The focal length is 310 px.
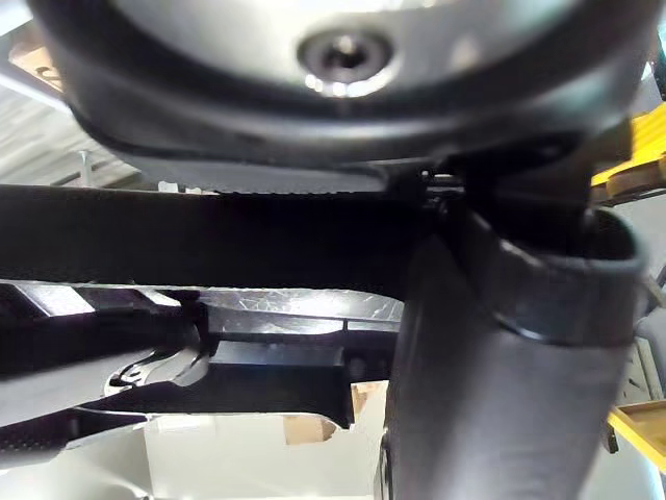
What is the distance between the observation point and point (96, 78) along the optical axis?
4.1cm

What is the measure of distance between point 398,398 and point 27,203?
0.103 meters

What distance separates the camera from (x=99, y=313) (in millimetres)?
106

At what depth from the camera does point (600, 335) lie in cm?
4.0

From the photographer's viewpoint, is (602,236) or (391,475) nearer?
(602,236)

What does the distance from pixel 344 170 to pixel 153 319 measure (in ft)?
0.342

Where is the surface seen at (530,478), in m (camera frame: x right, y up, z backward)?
(0.028, -0.033, -0.048)

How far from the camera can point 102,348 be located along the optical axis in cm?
9.8

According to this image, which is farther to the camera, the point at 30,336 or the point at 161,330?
the point at 161,330

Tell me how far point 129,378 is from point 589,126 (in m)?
0.148

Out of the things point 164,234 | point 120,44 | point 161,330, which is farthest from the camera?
point 161,330

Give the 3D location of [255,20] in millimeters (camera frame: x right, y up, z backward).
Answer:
(-11, 29, -37)

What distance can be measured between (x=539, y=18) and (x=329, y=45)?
0.025 meters

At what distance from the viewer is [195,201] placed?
8.1 cm

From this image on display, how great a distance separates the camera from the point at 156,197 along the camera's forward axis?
81mm

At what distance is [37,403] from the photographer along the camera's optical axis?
0.086 meters

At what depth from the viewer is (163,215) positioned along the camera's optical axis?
8.0 centimetres

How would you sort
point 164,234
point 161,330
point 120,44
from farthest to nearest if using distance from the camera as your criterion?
point 161,330, point 164,234, point 120,44

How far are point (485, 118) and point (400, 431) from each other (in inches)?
2.42

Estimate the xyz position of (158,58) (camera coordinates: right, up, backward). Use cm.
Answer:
(-2.4, 2.7, -4.0)

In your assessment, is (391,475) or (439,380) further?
(391,475)

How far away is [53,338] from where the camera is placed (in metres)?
0.089

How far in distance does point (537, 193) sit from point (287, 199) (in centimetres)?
5.5
